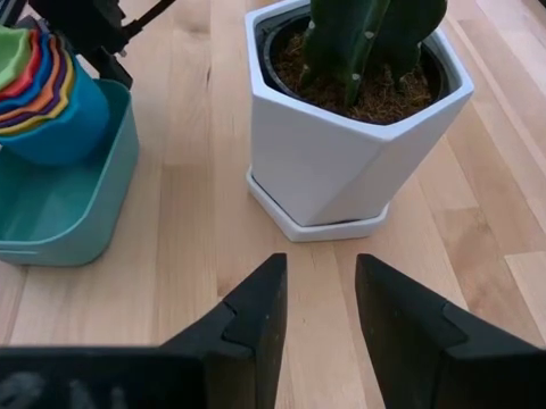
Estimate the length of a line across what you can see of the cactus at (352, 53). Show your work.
Actual size ≈ 6.5 cm
Edge pixels: (304, 53), (420, 53)
Size in pixels = 420 - 304 = 116 px
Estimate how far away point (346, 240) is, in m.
0.306
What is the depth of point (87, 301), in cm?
26.6
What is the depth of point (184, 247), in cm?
29.5
